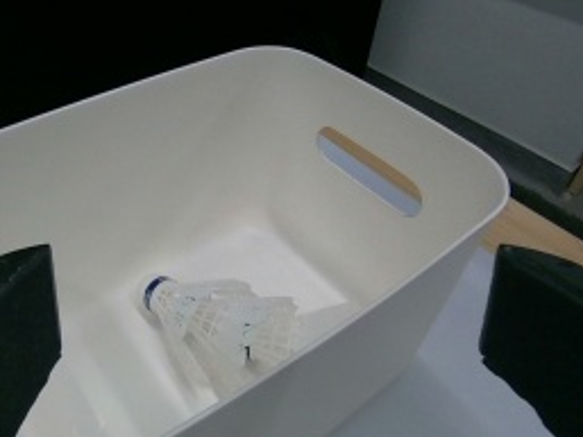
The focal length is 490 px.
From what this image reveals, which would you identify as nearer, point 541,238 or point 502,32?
point 541,238

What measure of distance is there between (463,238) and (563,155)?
1374 millimetres

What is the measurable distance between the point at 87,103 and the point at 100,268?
11.8 cm

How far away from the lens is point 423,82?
1586 mm

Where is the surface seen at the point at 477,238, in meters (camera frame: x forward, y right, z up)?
(0.215, 0.076, -0.009)

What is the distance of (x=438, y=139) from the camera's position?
0.255 m

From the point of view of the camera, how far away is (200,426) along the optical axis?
0.466 ft

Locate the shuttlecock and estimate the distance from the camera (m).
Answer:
(223, 324), 0.285 m

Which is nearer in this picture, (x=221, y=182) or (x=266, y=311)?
(x=266, y=311)

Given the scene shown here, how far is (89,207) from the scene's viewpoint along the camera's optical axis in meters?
0.288

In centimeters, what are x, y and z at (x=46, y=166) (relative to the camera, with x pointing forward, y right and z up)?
(25.4, -13.3, 2.9)

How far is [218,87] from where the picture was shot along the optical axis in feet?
0.997

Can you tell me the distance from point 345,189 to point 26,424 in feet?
0.784

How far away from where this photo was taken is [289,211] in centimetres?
37.1

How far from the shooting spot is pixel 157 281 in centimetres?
31.5

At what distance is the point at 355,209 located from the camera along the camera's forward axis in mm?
327

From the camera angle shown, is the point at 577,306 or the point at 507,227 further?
the point at 507,227

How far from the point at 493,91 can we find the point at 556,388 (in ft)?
4.923
